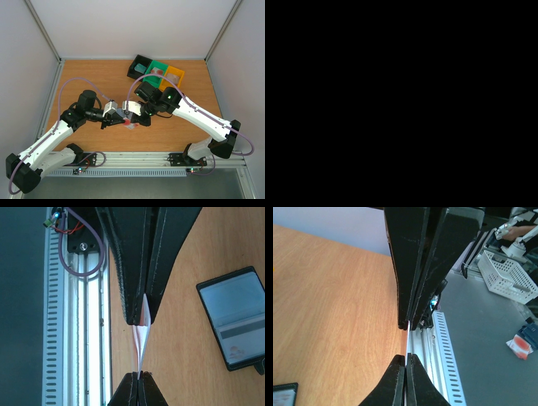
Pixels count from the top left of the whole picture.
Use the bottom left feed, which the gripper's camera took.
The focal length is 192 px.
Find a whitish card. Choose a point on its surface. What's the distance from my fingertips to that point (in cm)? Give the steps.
Where the fingertips would meet: at (137, 382), depth ≈ 9.5 cm
Whitish card: at (249, 338), depth ≈ 30.7 cm
Forward = object depth - fingertip depth = 30.7 - 9.5 = 21.2 cm
Right of the fingertips ≈ 18.3 cm
Down from the fingertips ≈ 0.4 cm
Total distance = √(forward² + right² + down²) = √(21.2² + 18.3² + 0.4²) = 28.0 cm
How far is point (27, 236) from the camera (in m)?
0.395
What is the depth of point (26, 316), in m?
0.371
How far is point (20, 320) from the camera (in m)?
0.371
